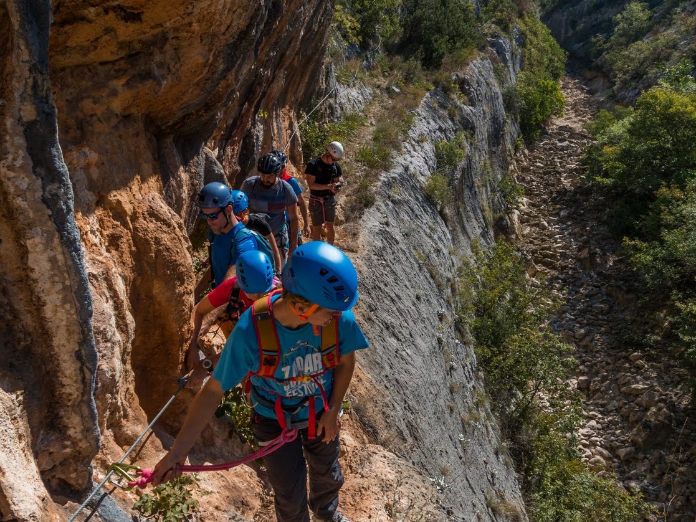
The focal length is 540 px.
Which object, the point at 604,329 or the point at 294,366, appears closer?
the point at 294,366

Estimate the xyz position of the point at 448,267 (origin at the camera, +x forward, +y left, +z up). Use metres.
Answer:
(13.02, -2.46, -0.20)

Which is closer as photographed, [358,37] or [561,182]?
[358,37]

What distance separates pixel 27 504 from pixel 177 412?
2.15 m

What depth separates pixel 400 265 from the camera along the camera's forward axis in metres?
10.4

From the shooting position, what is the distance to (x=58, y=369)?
3.11 meters

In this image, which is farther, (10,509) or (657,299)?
(657,299)

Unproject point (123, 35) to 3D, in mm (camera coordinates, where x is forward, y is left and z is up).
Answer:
(4530, 1772, 1767)

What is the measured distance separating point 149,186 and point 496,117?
2032 centimetres

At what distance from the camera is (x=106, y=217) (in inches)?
176

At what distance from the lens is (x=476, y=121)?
19.4 meters

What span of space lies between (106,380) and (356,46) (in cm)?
1406

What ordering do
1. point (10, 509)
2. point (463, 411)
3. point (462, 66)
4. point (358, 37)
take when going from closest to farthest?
1. point (10, 509)
2. point (463, 411)
3. point (358, 37)
4. point (462, 66)

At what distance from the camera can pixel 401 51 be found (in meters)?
19.1

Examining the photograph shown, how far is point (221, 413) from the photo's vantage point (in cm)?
503

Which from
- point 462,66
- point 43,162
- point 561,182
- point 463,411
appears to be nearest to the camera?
point 43,162

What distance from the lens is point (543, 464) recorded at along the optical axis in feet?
35.1

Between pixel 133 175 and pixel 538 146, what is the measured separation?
28184 millimetres

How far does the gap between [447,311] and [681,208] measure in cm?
1081

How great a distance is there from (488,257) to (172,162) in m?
11.7

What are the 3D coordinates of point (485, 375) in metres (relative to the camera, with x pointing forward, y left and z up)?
(11.92, -3.11, -2.61)

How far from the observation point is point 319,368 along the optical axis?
3207 mm

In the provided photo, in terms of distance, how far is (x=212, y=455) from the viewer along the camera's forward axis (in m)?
4.62
